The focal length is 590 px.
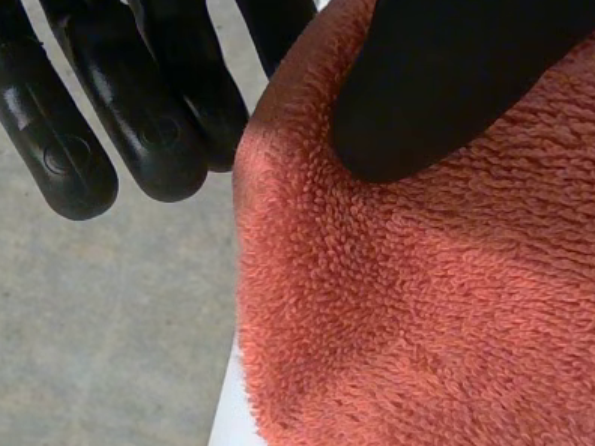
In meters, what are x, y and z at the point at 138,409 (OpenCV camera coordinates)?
(-0.154, 0.181, 0.562)

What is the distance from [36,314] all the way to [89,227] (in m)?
0.09

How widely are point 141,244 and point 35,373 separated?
0.508ft

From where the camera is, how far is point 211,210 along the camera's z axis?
566mm

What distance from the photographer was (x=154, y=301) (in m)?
0.56

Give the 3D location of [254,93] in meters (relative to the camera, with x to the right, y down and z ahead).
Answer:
(-0.042, -0.126, 0.569)

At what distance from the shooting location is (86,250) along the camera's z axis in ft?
1.74

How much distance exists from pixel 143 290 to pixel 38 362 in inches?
4.60

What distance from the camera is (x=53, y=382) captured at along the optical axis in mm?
533

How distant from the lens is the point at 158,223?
55.1 centimetres

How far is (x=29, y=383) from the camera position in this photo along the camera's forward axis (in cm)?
52.6

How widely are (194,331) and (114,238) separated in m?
0.12

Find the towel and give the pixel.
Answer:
(472, 340)

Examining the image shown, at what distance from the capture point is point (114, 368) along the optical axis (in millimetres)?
551

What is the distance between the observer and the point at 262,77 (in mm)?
570
